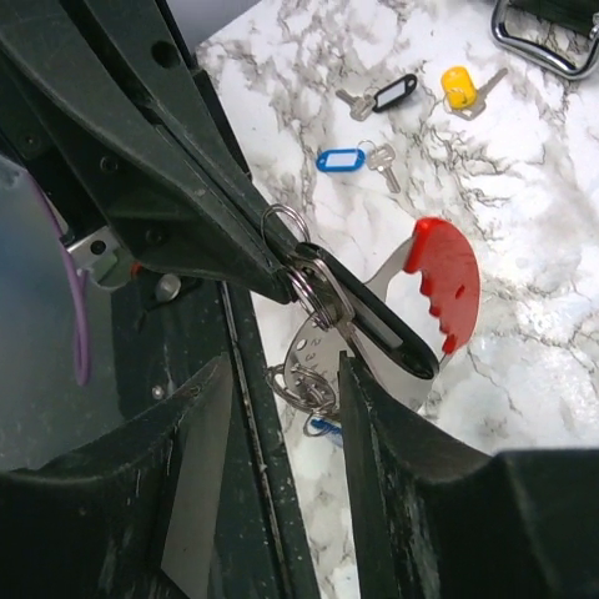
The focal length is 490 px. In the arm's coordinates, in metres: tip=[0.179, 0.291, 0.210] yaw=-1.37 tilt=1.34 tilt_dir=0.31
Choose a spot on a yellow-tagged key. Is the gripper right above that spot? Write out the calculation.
Yellow-tagged key: pixel (458, 86)
Where the gripper would land: (295, 373)
Gap right in the image: about 0.061 m
Gap up in the image: about 0.288 m
Image right, in the arm's axes = (cos(yaw), sin(yaw)) = (cos(-1.37), sin(-1.37)) = (0.199, -0.980)
Image up, in the arm's axes = (-sin(yaw), cos(yaw)) = (0.980, 0.199)
Move = gap right * image right + gap up * image up = 0.061 * (0.199, -0.980) + 0.288 * (0.980, 0.199) = (0.294, -0.002) m
Target = tip + move = (0.179, 0.291) + (0.294, -0.002) = (0.473, 0.289) m
Length of the move = sqrt(0.294^2 + (-0.002)^2) = 0.294 m
Lined up (within 0.02 m)? 0.294 >= 0.02, so no
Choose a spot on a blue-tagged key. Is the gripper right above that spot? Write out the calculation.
Blue-tagged key: pixel (333, 161)
Where the gripper would land: (295, 373)
Gap right in the image: about -0.055 m, after correcting for the viewing angle (in raw pixels, the point is right of the landing spot)
Gap up in the image: about 0.256 m
Image right, in the arm's axes = (cos(yaw), sin(yaw)) = (cos(-1.37), sin(-1.37)) = (0.199, -0.980)
Image up, in the arm's axes = (-sin(yaw), cos(yaw)) = (0.980, 0.199)
Move = gap right * image right + gap up * image up = -0.055 * (0.199, -0.980) + 0.256 * (0.980, 0.199) = (0.240, 0.105) m
Target = tip + move = (0.179, 0.291) + (0.240, 0.105) = (0.419, 0.396) m
Length of the move = sqrt(0.240^2 + 0.105^2) = 0.262 m
Lined up (within 0.02 m)? 0.262 >= 0.02, so no
